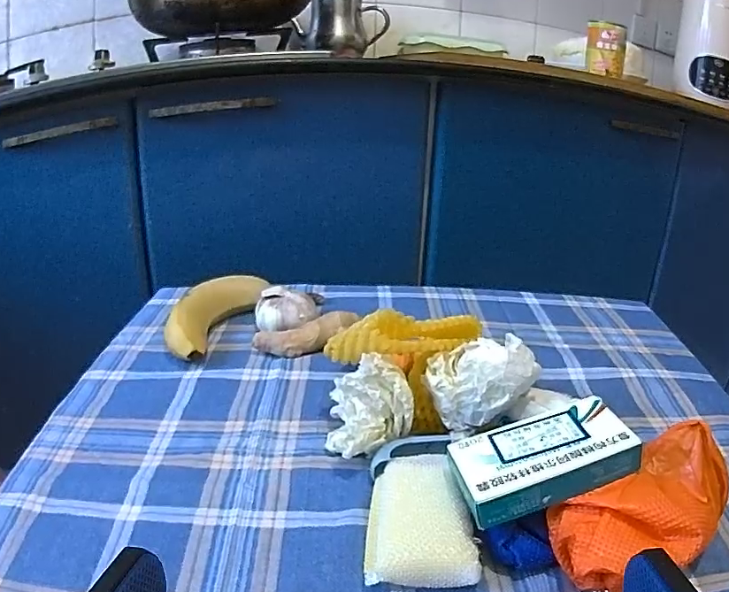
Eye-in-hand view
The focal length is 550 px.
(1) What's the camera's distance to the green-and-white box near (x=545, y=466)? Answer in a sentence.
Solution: The green-and-white box near (x=545, y=466) is at a depth of 23.8 centimeters.
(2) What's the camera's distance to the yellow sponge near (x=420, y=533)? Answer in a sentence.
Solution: The yellow sponge near (x=420, y=533) is at a depth of 24.5 centimeters.
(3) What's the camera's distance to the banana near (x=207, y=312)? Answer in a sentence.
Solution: The banana near (x=207, y=312) is at a depth of 48.0 centimeters.
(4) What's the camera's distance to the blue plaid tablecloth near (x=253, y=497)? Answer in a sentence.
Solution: The blue plaid tablecloth near (x=253, y=497) is at a depth of 29.3 centimeters.
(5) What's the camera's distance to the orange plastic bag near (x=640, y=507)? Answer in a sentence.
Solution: The orange plastic bag near (x=640, y=507) is at a depth of 22.0 centimeters.
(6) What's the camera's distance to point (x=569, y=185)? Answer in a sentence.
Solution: Point (x=569, y=185) is at a depth of 80.1 centimeters.
